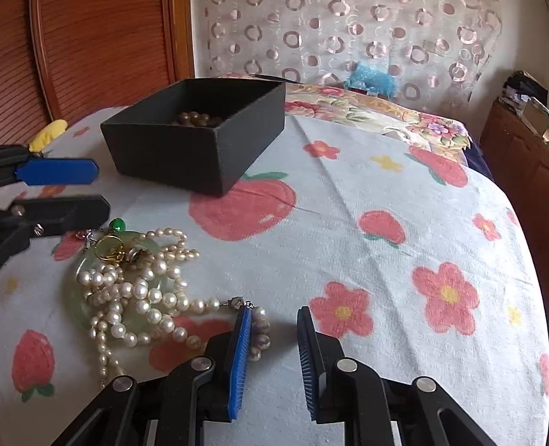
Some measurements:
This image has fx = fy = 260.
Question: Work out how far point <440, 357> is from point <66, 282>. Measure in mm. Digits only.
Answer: 242

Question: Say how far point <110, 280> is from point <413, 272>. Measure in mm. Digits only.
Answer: 183

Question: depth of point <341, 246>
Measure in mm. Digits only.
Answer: 161

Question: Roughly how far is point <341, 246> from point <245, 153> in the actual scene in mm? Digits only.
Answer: 103

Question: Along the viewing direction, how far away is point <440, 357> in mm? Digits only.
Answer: 106

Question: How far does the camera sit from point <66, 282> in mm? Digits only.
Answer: 135

